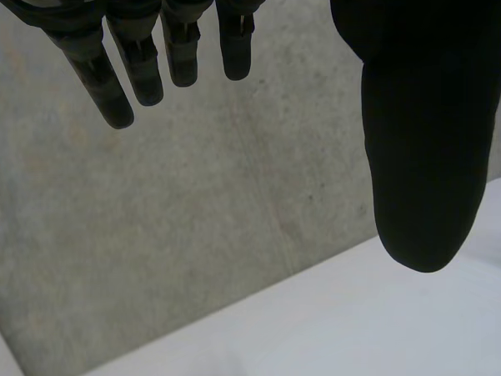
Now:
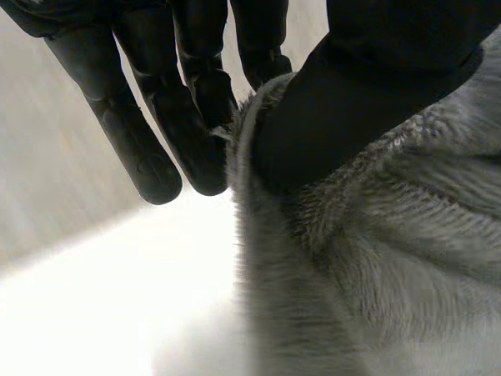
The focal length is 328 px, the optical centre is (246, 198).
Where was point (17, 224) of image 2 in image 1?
[88, 327]
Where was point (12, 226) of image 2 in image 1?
[85, 328]
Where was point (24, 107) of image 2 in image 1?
[105, 241]
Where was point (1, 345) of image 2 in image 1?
out of view
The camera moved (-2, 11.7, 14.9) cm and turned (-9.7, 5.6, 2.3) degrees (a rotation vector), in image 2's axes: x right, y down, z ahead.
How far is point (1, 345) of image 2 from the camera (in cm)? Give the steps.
Same point in image 1: out of view, so can't triangulate
Depth by eye ≈ 36.8 cm
